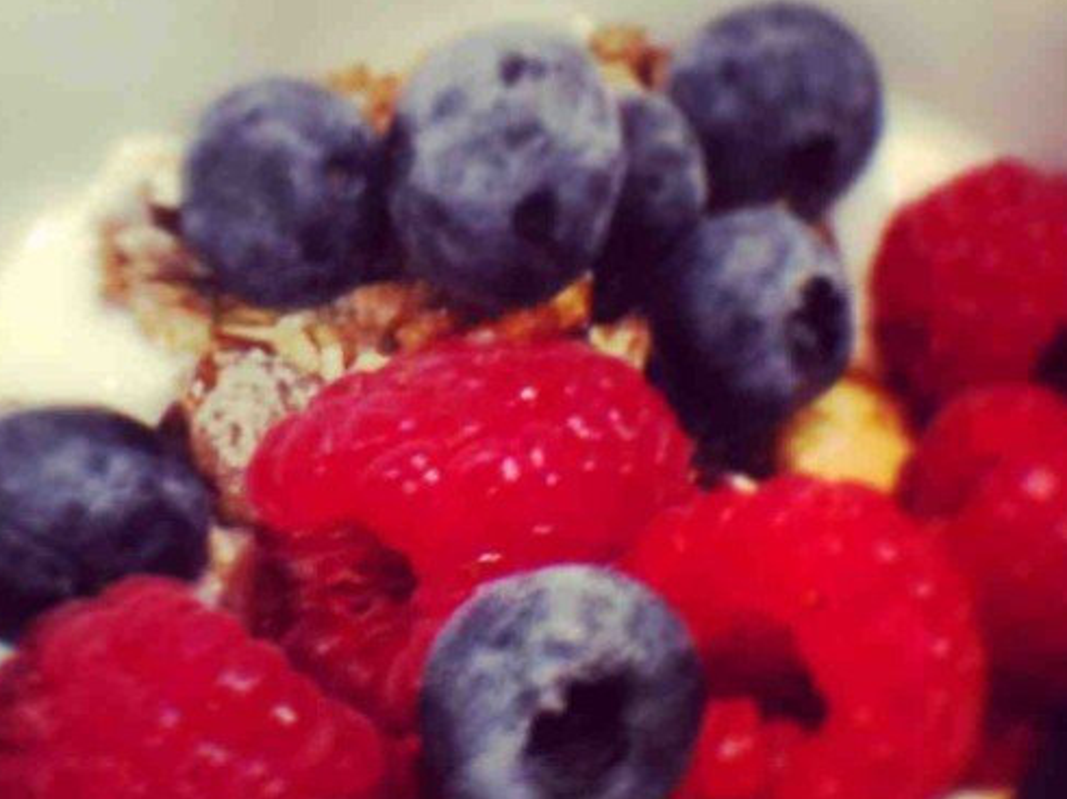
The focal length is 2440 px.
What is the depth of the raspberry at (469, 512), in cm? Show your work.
Opposite edges: (289, 652), (641, 371)
True size: about 2.4 cm
Size in the image = sqrt((641 - 289)^2 + (652 - 371)^2) = 450 px
Depth = focal length * true size / size in the image = 2440 * 2.4 / 450 = 13.0 cm
